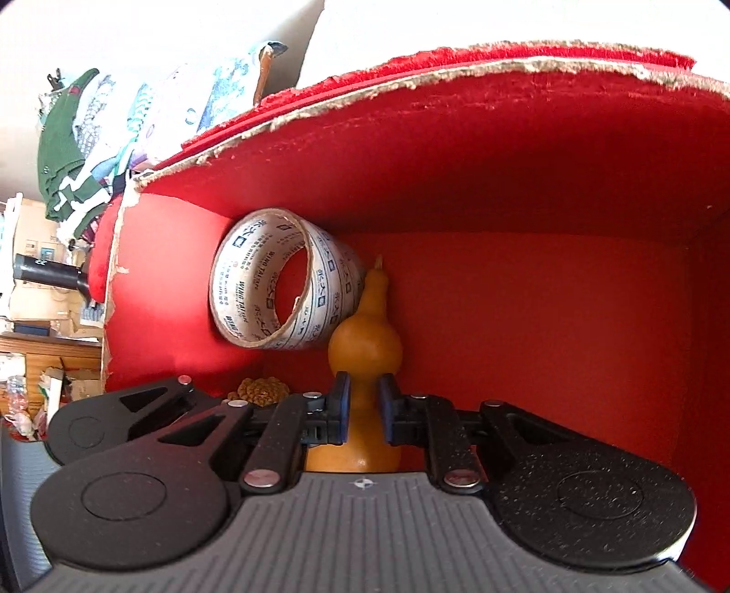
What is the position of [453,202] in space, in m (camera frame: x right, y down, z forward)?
(0.043, -0.045, 0.157)

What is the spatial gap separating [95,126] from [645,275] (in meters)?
0.671

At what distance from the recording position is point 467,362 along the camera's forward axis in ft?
0.622

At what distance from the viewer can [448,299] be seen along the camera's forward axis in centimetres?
20.0

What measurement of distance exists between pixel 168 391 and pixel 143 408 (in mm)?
18

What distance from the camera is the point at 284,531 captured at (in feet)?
0.140

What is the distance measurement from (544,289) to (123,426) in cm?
22.8

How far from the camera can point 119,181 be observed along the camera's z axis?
44.1cm

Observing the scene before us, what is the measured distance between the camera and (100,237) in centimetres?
39.9

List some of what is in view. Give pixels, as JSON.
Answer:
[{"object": "gourd", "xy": [365, 338]}]

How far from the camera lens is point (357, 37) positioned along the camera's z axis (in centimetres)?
26.8

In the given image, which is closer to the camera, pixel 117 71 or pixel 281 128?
pixel 281 128

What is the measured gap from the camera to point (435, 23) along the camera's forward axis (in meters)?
0.230

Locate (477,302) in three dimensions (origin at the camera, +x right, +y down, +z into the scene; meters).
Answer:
(0.066, 0.004, 0.191)

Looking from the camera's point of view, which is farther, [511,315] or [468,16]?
[468,16]

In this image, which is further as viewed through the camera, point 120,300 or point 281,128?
point 120,300

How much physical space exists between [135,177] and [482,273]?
0.216 metres

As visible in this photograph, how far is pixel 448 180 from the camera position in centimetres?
13.4
